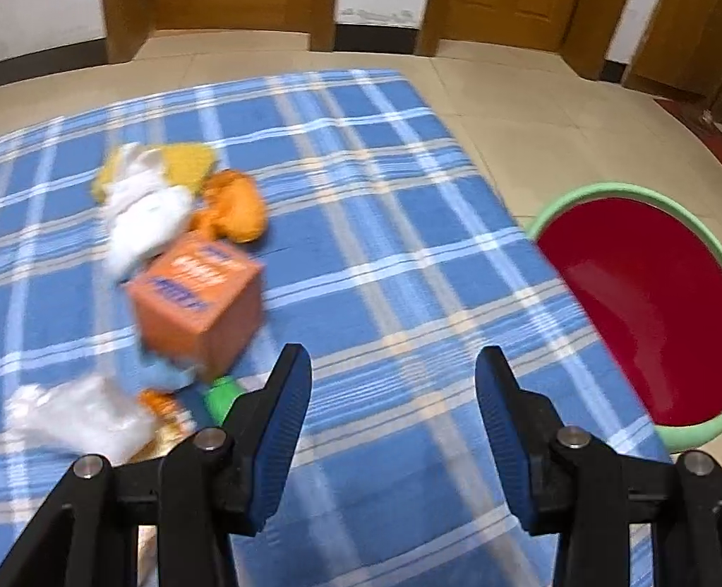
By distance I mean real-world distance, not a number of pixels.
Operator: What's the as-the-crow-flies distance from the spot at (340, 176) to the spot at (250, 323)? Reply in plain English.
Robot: The direct distance between the spot at (340, 176) and the spot at (250, 323) works out to 13.4 cm.
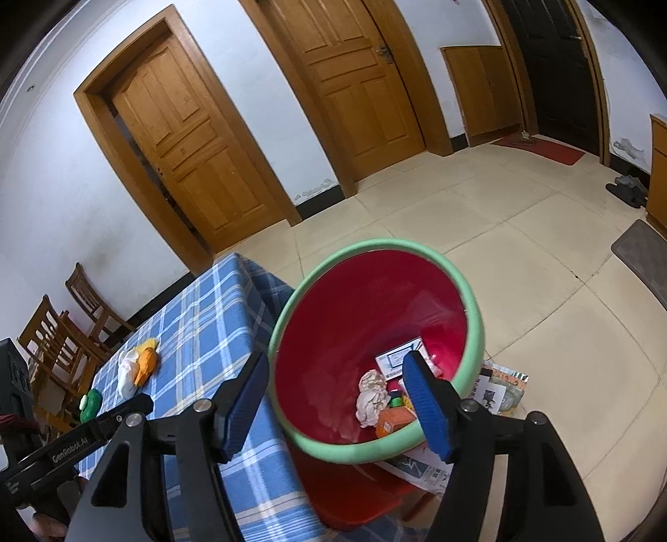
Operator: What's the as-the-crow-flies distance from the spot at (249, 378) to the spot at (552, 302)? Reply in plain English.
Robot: The direct distance between the spot at (249, 378) and the spot at (552, 302) works out to 94.0 cm.
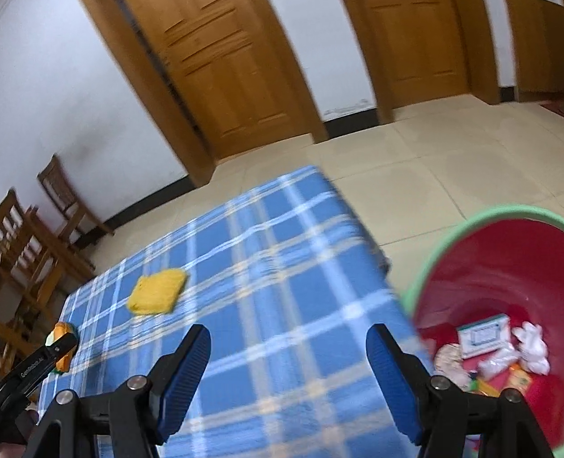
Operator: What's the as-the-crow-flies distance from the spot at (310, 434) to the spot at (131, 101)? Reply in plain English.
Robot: The direct distance between the spot at (310, 434) and the spot at (131, 101) works out to 192.3 cm.
